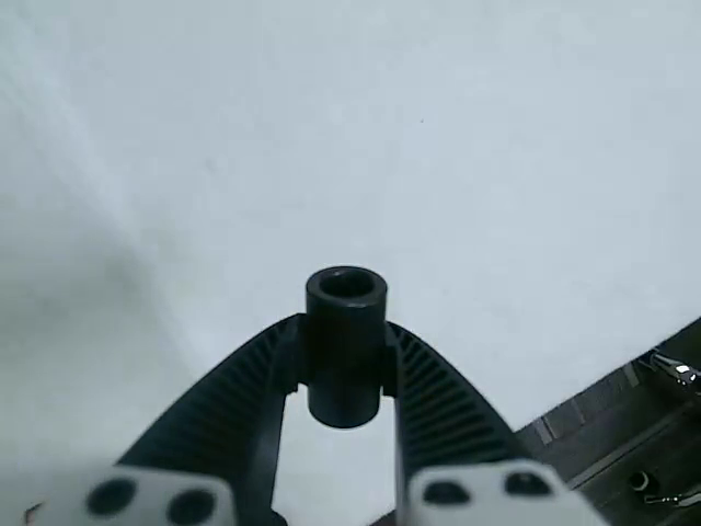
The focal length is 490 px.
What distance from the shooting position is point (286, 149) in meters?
0.23

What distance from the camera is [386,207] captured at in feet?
0.78

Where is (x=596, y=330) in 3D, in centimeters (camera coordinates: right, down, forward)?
(12.4, 3.5, 25.9)

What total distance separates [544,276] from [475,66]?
10.8 centimetres

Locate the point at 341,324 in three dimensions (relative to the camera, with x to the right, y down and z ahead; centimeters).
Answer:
(-0.5, 1.5, 12.0)

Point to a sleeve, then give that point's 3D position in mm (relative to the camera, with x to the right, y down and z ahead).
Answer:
[345,301], at (-4, 9, 120)

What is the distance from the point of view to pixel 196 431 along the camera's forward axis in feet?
0.30

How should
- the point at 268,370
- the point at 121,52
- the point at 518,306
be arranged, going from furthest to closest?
the point at 518,306
the point at 121,52
the point at 268,370

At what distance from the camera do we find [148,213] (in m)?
0.22

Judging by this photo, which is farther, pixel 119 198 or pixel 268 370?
pixel 119 198

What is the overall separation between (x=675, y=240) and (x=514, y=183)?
9.4 cm

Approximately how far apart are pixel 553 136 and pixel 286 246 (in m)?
0.14

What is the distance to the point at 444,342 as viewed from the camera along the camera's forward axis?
0.25m

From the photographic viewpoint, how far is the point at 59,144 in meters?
0.21

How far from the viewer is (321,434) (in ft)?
0.81

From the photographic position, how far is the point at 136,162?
22.0 centimetres

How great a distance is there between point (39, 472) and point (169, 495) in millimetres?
212

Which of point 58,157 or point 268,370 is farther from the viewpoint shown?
point 58,157
